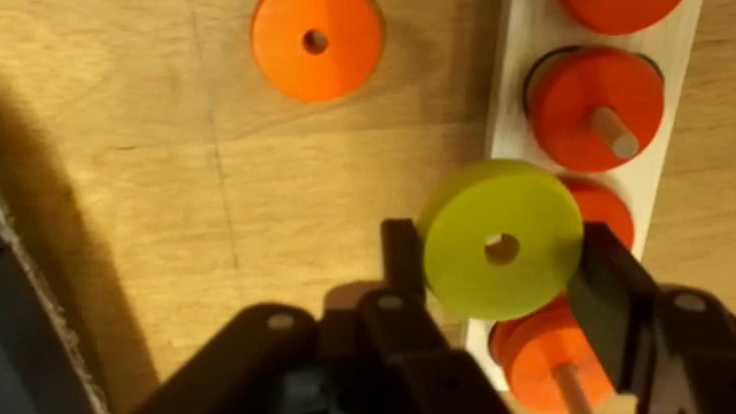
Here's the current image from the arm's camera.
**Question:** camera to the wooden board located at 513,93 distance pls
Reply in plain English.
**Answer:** The camera is separated from the wooden board located at 513,93 by 20.8 cm.

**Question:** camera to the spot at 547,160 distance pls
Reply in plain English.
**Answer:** The camera is separated from the spot at 547,160 by 21.7 cm.

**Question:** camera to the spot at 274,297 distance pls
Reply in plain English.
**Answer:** The camera is separated from the spot at 274,297 by 25.9 cm.

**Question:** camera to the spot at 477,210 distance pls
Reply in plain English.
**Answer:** The camera is separated from the spot at 477,210 by 15.6 cm.

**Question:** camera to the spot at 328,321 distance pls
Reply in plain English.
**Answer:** The camera is separated from the spot at 328,321 by 13.0 cm.

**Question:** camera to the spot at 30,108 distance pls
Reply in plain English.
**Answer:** The camera is separated from the spot at 30,108 by 22.3 cm.

